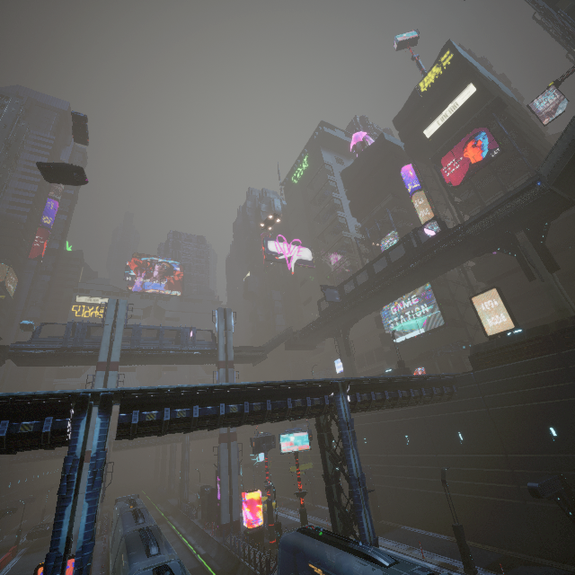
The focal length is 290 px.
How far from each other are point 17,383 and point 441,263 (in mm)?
101149

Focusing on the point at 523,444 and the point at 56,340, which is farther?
the point at 56,340

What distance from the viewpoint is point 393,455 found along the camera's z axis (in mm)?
29641

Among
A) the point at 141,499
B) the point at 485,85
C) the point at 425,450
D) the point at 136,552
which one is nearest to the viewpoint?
the point at 136,552

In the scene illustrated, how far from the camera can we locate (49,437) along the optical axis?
1164cm

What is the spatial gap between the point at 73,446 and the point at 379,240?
49.1m

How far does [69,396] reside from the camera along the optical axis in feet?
39.9

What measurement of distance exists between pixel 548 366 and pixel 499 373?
319 centimetres

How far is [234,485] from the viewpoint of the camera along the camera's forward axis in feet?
111

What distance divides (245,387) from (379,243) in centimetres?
4207

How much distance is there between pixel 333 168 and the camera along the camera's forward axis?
7706cm

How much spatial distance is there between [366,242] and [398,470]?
36.7 metres

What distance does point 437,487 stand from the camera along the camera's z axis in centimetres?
2525

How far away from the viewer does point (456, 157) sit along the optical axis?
121ft

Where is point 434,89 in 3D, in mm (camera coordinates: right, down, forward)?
(22513, -30362, 44062)

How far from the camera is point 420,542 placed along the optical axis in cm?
2367

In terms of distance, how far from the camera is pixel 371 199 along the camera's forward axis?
52500 millimetres

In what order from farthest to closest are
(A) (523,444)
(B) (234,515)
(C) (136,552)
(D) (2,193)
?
(D) (2,193), (B) (234,515), (A) (523,444), (C) (136,552)

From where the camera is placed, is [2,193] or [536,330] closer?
[536,330]

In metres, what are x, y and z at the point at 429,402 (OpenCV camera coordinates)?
(11.47, 9.36, 23.30)

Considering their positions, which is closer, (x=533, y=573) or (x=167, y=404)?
(x=167, y=404)

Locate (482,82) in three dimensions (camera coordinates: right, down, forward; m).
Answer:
(25.12, -26.51, 37.12)

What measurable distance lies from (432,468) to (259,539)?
58.3 ft
